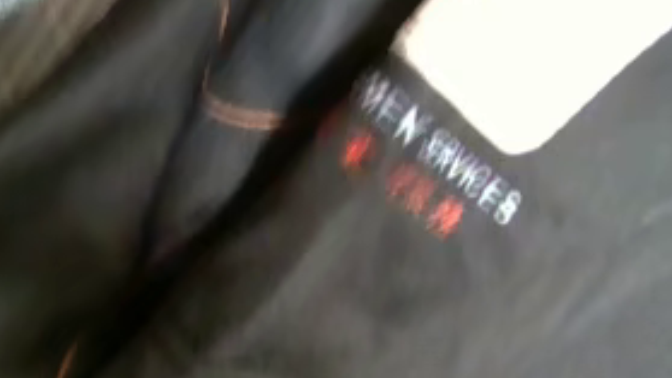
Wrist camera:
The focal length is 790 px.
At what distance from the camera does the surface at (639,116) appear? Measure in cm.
12.7
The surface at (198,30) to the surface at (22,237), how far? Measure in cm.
3.8
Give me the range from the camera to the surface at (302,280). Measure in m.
0.117
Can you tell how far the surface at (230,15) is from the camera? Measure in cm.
10.3
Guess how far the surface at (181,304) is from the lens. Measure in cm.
11.5
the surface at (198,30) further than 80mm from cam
Yes.
